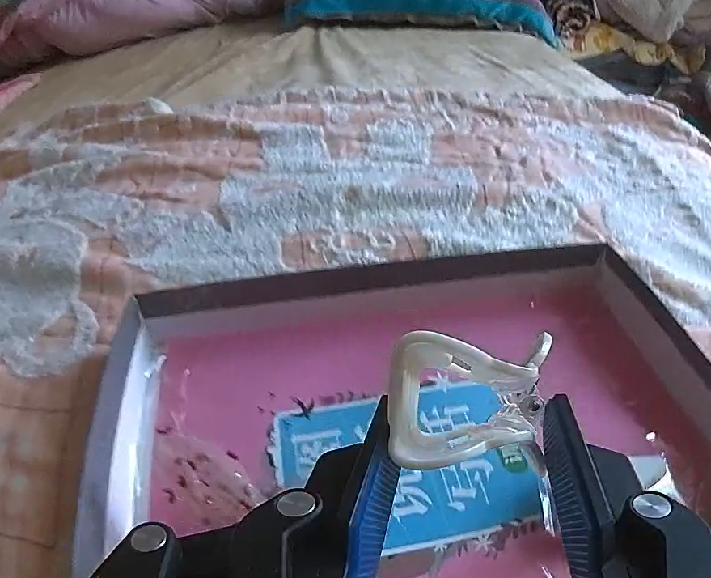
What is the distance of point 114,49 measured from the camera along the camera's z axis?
0.97m

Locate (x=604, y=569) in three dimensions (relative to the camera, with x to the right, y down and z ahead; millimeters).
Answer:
(36, 44, 61)

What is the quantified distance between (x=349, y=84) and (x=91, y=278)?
0.46 metres

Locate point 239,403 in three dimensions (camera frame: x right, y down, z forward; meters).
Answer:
(-0.063, 0.059, 0.254)

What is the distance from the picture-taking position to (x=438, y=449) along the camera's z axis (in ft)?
0.34

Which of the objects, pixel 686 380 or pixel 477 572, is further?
pixel 686 380

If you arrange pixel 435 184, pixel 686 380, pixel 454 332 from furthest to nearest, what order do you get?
pixel 435 184, pixel 454 332, pixel 686 380

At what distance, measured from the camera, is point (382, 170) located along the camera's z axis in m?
0.45

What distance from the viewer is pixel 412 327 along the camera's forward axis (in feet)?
0.95

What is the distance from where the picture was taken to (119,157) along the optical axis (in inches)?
18.38

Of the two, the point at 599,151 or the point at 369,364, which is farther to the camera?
the point at 599,151

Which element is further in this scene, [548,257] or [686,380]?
[548,257]

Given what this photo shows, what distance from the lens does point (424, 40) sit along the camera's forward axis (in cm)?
88.9

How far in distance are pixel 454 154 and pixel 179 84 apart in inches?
18.15

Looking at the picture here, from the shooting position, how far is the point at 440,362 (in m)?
0.12

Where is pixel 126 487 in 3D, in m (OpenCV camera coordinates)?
(-0.113, 0.091, 0.206)

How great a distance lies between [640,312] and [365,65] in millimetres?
612

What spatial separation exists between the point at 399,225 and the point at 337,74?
1.369 feet

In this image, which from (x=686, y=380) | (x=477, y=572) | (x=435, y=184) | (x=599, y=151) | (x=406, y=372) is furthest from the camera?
(x=599, y=151)

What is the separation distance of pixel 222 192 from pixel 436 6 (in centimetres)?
79.0

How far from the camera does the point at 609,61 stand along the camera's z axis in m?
1.32

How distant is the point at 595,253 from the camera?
297 mm

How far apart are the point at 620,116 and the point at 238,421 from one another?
0.61m
